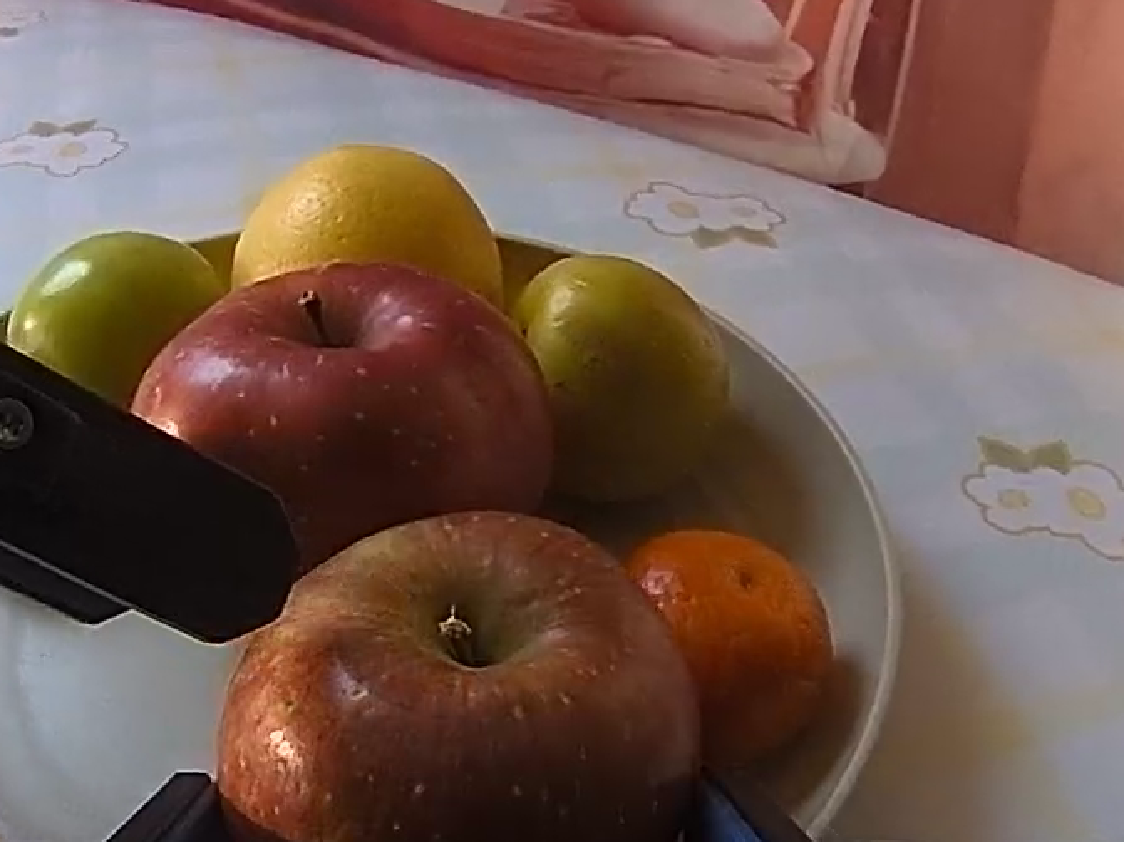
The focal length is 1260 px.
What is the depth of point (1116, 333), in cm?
31.4
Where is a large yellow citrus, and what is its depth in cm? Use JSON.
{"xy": [366, 215], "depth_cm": 23.2}
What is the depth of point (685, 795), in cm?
12.9
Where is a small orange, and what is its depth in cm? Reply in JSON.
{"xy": [734, 630], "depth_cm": 18.4}
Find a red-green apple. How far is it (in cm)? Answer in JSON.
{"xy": [456, 734], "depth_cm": 11.9}
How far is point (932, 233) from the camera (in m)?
0.353
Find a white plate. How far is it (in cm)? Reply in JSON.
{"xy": [848, 491], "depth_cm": 21.7}
